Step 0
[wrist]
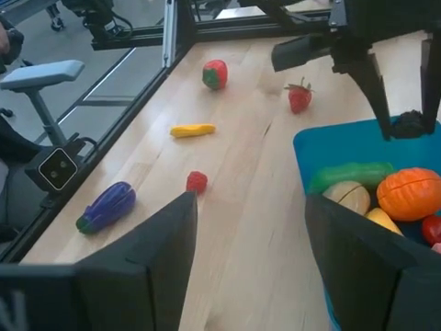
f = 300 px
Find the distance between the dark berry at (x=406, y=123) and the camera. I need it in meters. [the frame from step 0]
approximately 0.244 metres
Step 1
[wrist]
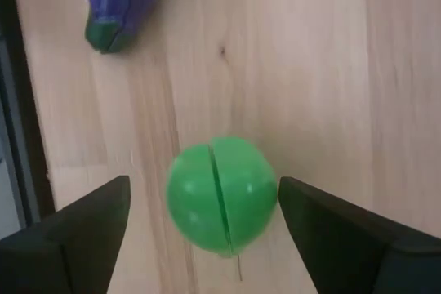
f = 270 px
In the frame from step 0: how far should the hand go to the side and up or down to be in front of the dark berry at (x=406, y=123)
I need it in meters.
right: 0.139 metres, up: 0.001 metres
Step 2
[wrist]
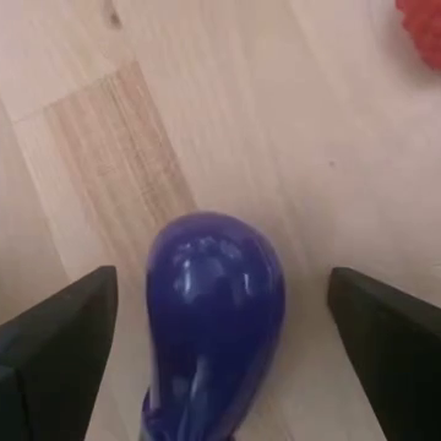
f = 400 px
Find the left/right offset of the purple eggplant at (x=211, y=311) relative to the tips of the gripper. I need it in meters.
left: 0.007 metres
